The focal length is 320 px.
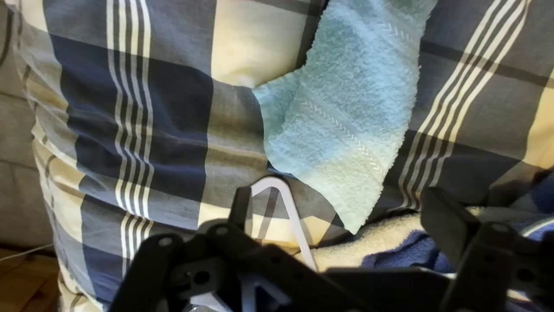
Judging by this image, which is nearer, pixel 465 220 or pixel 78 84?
pixel 465 220

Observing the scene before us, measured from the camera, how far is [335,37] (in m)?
0.247

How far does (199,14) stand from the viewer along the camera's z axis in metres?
0.262

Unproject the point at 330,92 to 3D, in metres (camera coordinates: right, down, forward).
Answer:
(0.042, -0.055, 0.262)

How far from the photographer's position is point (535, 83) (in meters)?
0.284

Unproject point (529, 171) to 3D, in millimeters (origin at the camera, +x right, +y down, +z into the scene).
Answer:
(245, 13, 311)

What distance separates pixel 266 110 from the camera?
299 mm

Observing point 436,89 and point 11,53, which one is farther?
point 11,53

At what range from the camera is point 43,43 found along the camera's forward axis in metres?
0.293

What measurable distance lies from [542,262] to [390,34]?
0.573 feet

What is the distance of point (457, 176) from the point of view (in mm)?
328

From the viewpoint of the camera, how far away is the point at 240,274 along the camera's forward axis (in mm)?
96

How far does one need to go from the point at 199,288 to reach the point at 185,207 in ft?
0.918

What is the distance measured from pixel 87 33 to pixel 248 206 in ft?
0.811

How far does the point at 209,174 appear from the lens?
0.349 metres

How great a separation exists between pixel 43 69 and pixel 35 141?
0.196m

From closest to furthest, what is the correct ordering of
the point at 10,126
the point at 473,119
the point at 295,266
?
the point at 295,266 < the point at 473,119 < the point at 10,126

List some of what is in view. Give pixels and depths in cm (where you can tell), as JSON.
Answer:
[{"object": "hanger", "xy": [292, 212]}, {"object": "small towel", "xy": [350, 113], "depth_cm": 26.8}]
